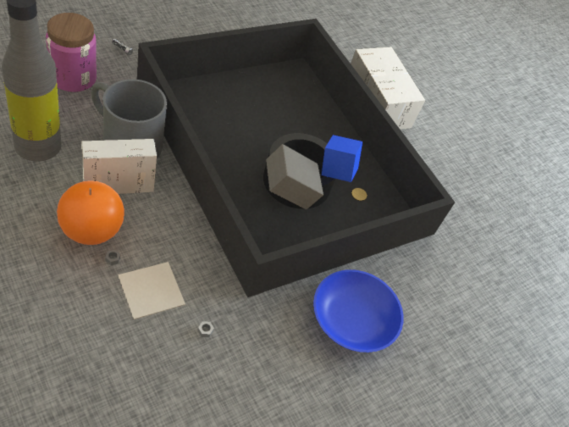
**Question:** What's the camera's distance to the spot at pixel (240,12), in millimetres? A rough figure will do.
**Answer:** 1178

**Question:** What's the z-distance of the box at (389,84) from the camera, in millimetres? A rough figure will do.
**Answer:** 1041

**Question:** Which is the more faraway one, the bowl at (358,311) or the spot at pixel (526,245)?
**Answer:** spot at pixel (526,245)

